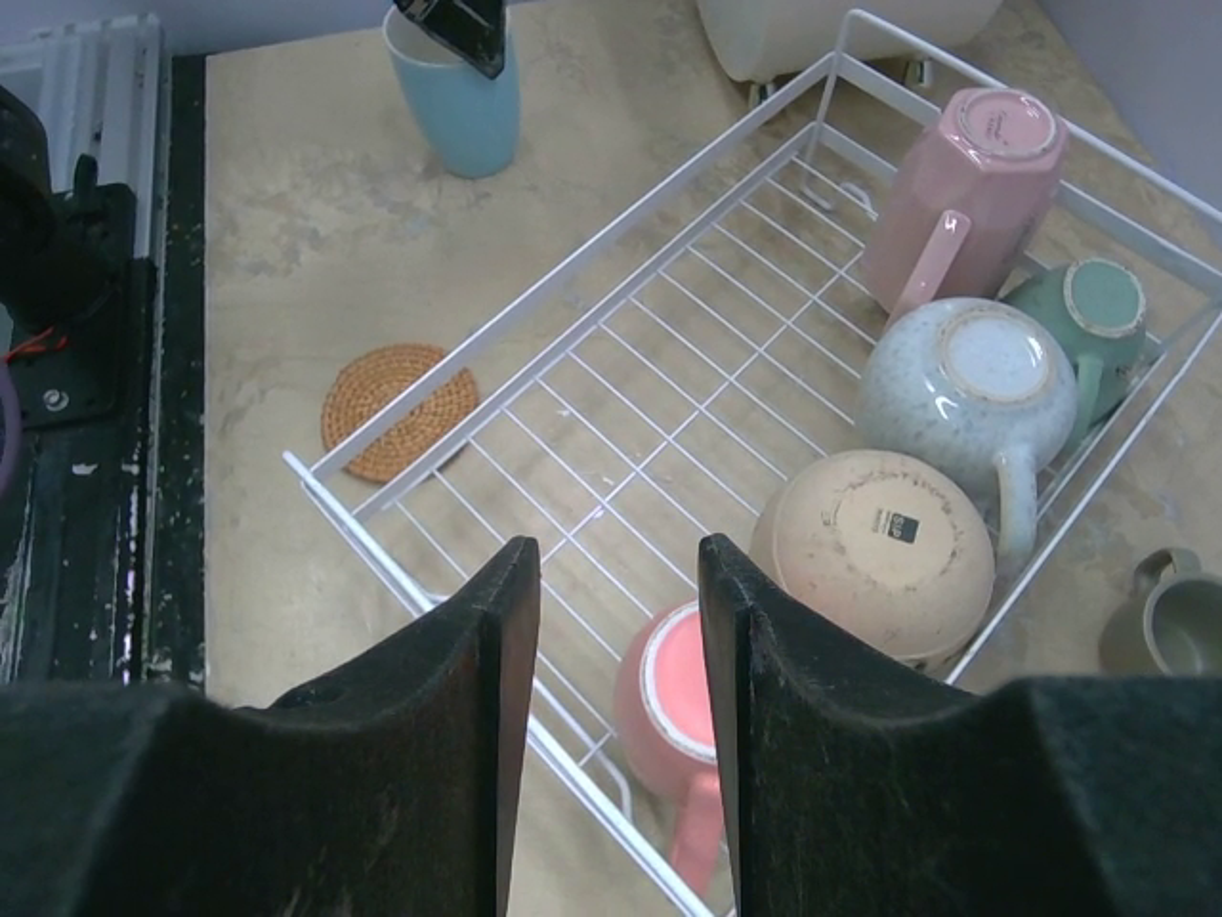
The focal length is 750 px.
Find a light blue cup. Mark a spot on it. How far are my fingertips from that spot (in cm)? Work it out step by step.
Where the fingertips would meet: pixel (617, 548), depth ≈ 15.0 cm
Light blue cup: pixel (468, 113), depth ≈ 50.9 cm
Ahead = object depth - fingertip depth = 50.9 - 15.0 = 35.9 cm
Right of the fingertips ≈ -10.5 cm
Down from the fingertips ≈ -25.8 cm
Straight-line distance = √(ahead² + right² + down²) = √(35.9² + (-10.5)² + (-25.8)²) = 45.4 cm
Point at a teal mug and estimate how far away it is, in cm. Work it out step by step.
Location: (1089, 300)
Edge pixels: (1060, 265), (1121, 399)
Span in pixels = √((1121 - 1060)² + (399 - 265)²) = 147 px
True span ≈ 7.9 cm
Distance = focal length × true span / span in pixels = 750 × 7.9 / 147 = 40.3 cm
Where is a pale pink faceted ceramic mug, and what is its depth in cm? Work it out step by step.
Location: (974, 190)
Edge pixels: (897, 172), (1022, 249)
Span in pixels = √((1022 - 897)² + (249 - 172)²) = 147 px
True span ≈ 7.6 cm
Distance = focal length × true span / span in pixels = 750 × 7.6 / 147 = 38.8 cm
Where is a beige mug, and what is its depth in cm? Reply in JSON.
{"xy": [1165, 631], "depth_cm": 39.1}
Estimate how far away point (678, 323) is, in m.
0.501
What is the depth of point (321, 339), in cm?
50.1
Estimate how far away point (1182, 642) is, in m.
0.390
